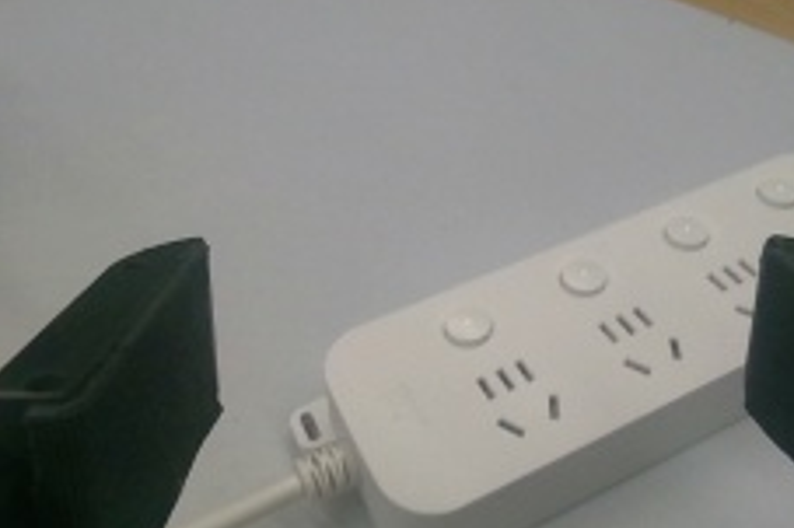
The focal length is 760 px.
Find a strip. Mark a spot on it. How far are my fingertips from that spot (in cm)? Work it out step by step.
Where the fingertips would meet: at (460, 292), depth ≈ 11.2 cm
Strip: at (638, 340), depth ≈ 21.7 cm
Ahead = object depth - fingertip depth = 21.7 - 11.2 = 10.5 cm
Right of the fingertips ≈ 5.9 cm
Down from the fingertips ≈ 2.2 cm
Total distance = sqrt(ahead^2 + right^2 + down^2) = sqrt(10.5^2 + 5.9^2 + 2.2^2) = 12.2 cm
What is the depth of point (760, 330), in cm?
9.7
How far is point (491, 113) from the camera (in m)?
0.359
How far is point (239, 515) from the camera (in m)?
0.198
